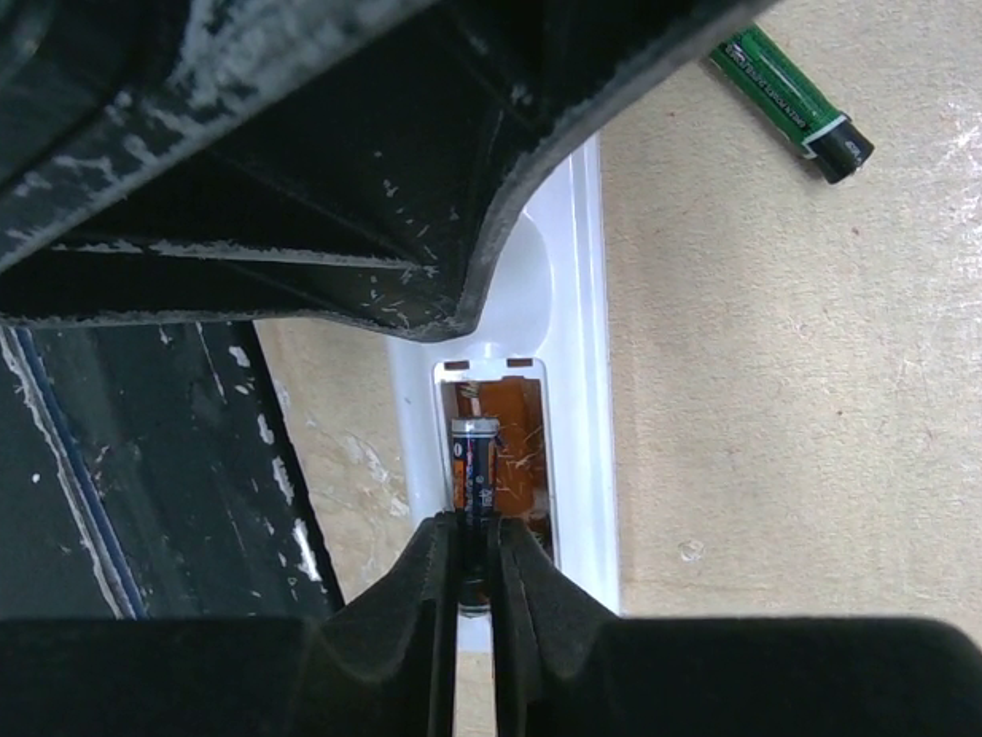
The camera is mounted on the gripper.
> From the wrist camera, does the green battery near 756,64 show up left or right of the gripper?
right
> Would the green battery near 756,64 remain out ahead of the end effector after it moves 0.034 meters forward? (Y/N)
Y
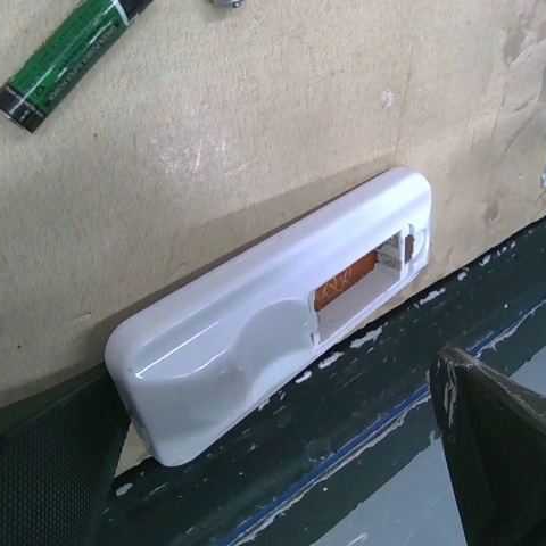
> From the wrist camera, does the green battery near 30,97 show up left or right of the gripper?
left
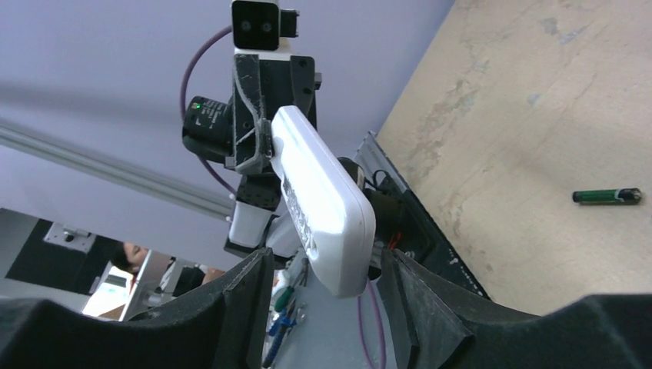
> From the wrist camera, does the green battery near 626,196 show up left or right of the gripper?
right
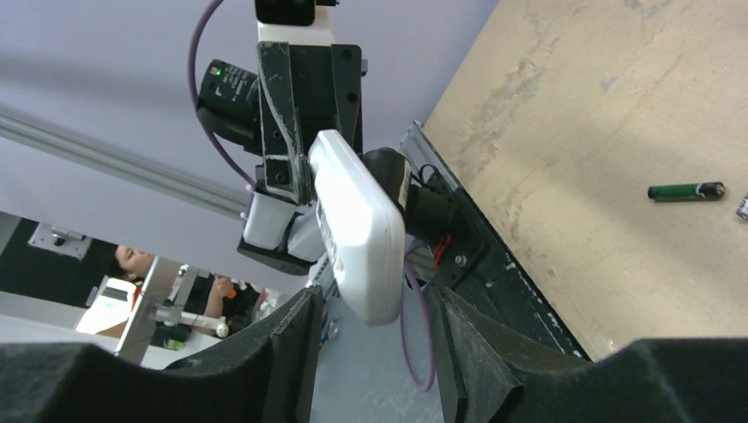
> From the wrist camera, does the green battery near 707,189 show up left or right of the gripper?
right
